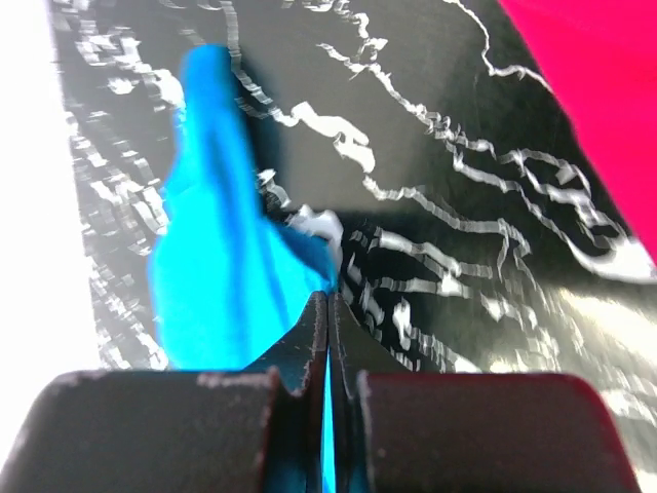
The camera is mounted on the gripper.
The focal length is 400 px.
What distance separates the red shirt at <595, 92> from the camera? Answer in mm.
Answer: 110
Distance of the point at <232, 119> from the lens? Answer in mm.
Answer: 220
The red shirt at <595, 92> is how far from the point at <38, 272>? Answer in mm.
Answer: 619
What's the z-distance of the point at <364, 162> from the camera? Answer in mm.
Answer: 179
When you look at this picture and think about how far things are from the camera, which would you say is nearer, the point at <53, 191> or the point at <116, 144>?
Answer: point at <116, 144>
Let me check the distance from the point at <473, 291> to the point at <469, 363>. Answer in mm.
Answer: 36
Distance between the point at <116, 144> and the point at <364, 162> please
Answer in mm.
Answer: 277
